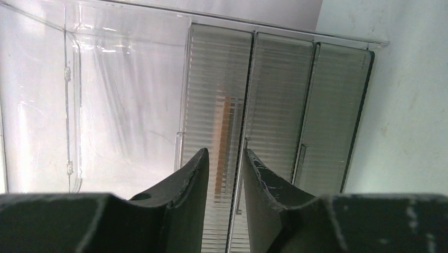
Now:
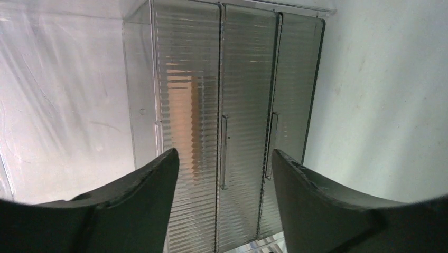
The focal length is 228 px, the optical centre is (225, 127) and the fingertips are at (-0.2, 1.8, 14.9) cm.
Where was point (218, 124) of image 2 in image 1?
[240, 145]
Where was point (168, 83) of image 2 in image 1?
[198, 99]
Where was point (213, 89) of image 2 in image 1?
[241, 111]
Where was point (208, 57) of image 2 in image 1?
[238, 79]
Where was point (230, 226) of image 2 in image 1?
out of view
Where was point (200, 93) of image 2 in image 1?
[233, 113]
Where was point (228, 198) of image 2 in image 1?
[240, 224]
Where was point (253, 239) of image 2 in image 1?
out of view
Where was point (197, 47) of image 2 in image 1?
[229, 70]
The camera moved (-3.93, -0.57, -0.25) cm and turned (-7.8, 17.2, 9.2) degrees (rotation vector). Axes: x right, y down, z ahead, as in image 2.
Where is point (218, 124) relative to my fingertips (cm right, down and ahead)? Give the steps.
Same point in image 1: (240, 145)
Lens distortion: small
With the camera's turn undone = (240, 145) rotated by (7.8, -17.2, -9.2) degrees = (171, 117)
Shift in x = 171 - 218 = -47 px
Pixels from centre = 171 - 225 = -54 px
Depth = (focal length × move right - pixels from centre × move ahead) / shift = (228 × (-3.93) - (-54) × (-0.25)) / (-47) = (-896.04 - 13.5) / (-47) = -909.54 / (-47) = 19.4 cm
Right of the camera = (x - centre x) × depth / focal length = (218 - 225) × 19.4 / 228 = -0.6 cm
Down from the camera = (y - centre y) × depth / focal length = (124 - 127) × 19.4 / 228 = -0.3 cm
From the fingertips = (right, down, depth) - fingertips = (-0.6, -0.3, 19.4) - (-0.2, 1.8, 14.9) = (-0.4, -2.1, 4.5) cm
Between the fingers? no
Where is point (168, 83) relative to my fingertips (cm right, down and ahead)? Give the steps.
Same point in image 1: (198, 99)
Lens distortion: small
With the camera's turn undone = (198, 99) rotated by (7.8, -17.2, -9.2) degrees = (115, 74)
Shift in x = 115 - 168 = -53 px
Pixels from centre = 115 - 225 = -110 px
Depth = (focal length × move right - pixels from centre × move ahead) / shift = (228 × (-3.93) - (-110) × (-0.25)) / (-53) = (-896.04 - 27.5) / (-53) = -923.54 / (-53) = 17.4 cm
Right of the camera = (x - centre x) × depth / focal length = (168 - 225) × 17.4 / 228 = -4.3 cm
Down from the camera = (y - centre y) × depth / focal length = (83 - 127) × 17.4 / 228 = -3.4 cm
From the fingertips = (right, down, depth) - fingertips = (-4.3, -3.4, 17.4) - (-0.2, 1.8, 14.9) = (-4.1, -5.2, 2.5) cm
Between the fingers? no
